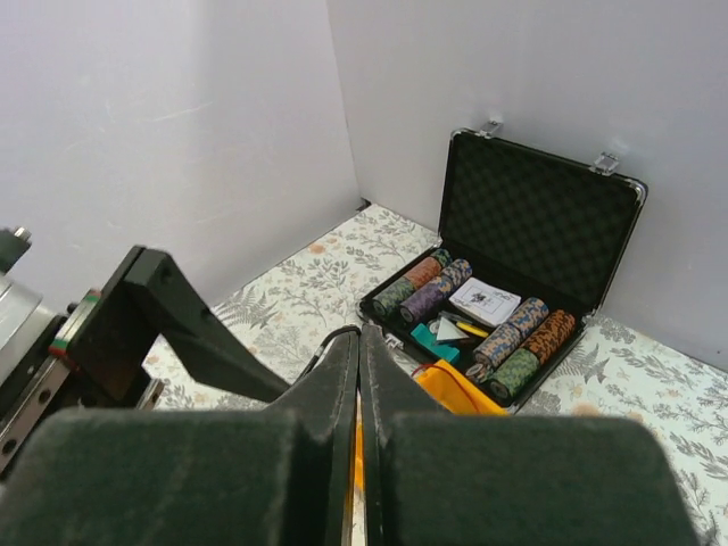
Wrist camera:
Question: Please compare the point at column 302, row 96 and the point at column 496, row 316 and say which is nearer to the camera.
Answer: point at column 496, row 316

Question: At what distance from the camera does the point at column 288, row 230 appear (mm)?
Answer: 958

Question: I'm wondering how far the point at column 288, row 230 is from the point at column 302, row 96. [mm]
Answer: 272

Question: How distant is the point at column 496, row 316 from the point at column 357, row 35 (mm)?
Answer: 542

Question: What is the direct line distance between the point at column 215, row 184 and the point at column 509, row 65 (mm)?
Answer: 516

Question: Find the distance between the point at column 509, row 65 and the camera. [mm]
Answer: 622

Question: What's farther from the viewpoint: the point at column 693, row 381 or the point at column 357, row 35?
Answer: point at column 357, row 35

